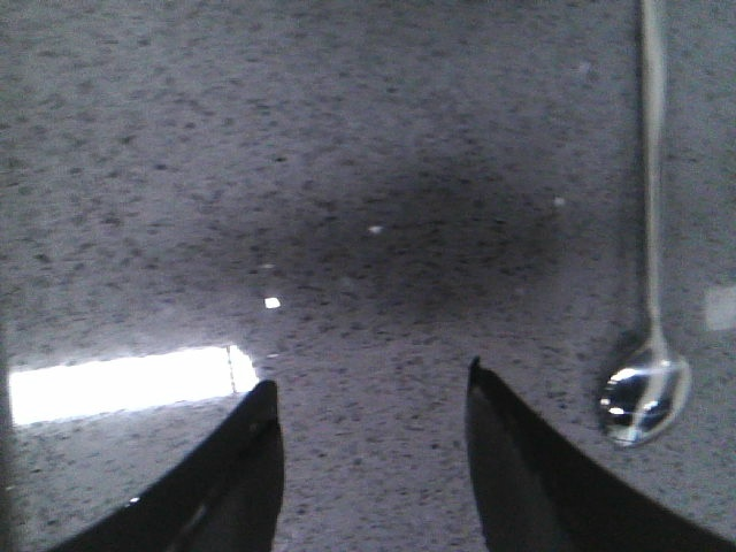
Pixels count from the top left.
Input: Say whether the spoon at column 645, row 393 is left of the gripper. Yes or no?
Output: no
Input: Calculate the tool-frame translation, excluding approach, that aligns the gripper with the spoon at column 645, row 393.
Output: 11.0 centimetres right, 6.0 centimetres down.
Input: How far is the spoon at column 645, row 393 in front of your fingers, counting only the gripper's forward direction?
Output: About 10.0 centimetres.
